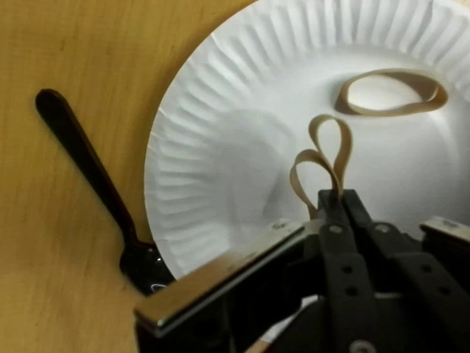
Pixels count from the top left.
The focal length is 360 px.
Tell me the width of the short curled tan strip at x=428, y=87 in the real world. It measures about 2.6 cm.
